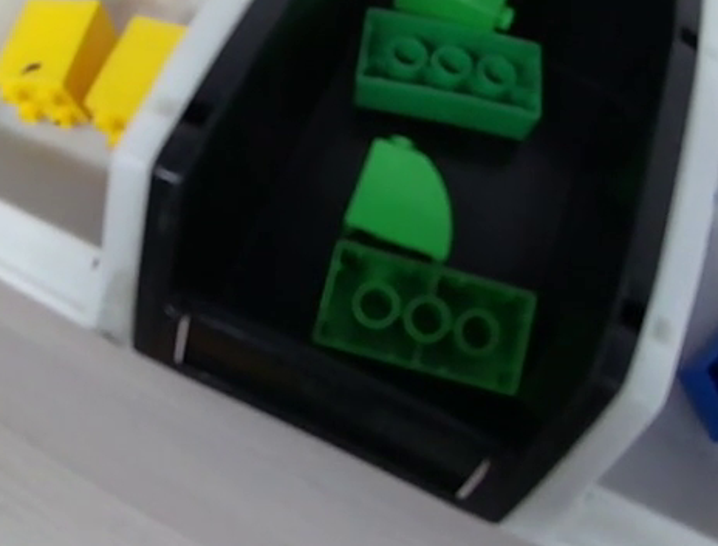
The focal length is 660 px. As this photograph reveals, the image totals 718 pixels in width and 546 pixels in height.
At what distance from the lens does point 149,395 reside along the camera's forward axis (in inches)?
8.19

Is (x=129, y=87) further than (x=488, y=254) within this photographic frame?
No

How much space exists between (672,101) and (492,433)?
10.4 cm

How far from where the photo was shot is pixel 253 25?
0.155 meters

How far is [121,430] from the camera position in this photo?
0.670ft

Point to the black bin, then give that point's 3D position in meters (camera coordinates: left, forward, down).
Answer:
(175,144), at (0.042, 0.146, -0.030)

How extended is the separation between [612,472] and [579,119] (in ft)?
0.428

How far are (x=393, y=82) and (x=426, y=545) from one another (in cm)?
15.2

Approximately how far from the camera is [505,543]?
20.1cm

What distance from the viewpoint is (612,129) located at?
205mm

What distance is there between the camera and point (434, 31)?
0.219 meters

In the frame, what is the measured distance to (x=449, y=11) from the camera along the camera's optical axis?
0.217m

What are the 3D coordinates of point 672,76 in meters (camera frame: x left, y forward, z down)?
(-0.090, 0.159, -0.056)

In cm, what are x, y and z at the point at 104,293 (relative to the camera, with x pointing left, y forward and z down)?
(7.0, 17.2, 0.5)

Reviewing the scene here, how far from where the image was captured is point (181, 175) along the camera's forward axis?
144 millimetres

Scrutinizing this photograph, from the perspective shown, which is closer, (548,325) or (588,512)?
(588,512)

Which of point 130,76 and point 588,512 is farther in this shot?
point 130,76
